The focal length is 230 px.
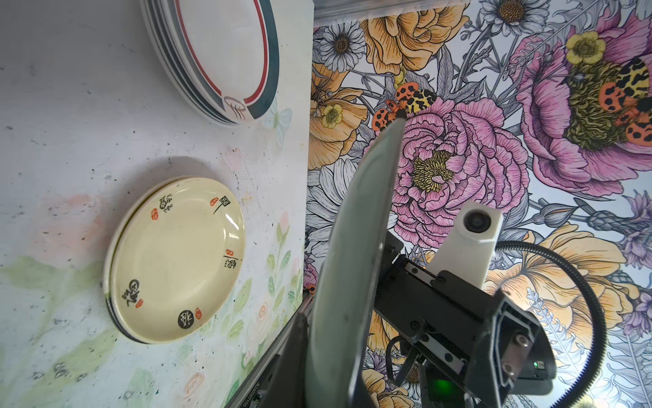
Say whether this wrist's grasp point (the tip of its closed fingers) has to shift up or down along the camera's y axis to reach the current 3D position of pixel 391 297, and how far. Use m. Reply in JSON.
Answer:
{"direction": "down", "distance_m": 0.038}

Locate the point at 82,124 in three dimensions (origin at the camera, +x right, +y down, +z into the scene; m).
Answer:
(-0.167, -0.048, 0.162)

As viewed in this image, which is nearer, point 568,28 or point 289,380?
point 289,380

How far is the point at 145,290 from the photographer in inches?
8.01

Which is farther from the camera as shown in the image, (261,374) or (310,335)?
(261,374)

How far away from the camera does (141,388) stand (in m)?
0.215

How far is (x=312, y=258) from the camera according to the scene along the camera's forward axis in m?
0.686

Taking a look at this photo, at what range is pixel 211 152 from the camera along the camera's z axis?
0.277 m

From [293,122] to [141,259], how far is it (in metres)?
0.363

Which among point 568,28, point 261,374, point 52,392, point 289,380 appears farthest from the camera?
point 568,28

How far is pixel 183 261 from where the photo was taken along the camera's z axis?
0.242 meters

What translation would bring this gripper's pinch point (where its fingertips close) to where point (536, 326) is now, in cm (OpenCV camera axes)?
(15.5, 3.5, 6.7)

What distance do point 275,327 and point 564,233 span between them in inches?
25.17

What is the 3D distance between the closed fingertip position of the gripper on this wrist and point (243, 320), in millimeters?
321

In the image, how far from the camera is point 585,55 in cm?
45.0

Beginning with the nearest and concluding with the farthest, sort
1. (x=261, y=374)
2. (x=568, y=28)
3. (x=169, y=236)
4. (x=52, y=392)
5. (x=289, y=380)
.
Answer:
(x=289, y=380), (x=52, y=392), (x=169, y=236), (x=261, y=374), (x=568, y=28)

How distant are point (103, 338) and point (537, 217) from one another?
28.70 inches

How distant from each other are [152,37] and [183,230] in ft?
0.536

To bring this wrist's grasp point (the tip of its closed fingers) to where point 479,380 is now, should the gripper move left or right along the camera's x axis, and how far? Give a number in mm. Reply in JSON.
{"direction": "right", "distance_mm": 104}

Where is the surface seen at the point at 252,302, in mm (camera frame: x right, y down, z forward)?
(-109, 166, 385)

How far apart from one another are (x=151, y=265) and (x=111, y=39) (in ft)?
0.575

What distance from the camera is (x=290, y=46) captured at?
45.1 centimetres

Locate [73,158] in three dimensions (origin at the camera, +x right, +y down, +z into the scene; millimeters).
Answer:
(-170, -24, 159)

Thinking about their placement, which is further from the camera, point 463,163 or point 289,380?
point 463,163

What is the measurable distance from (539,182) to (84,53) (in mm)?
727

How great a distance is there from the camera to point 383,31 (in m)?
0.563

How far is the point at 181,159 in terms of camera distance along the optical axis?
23.8cm
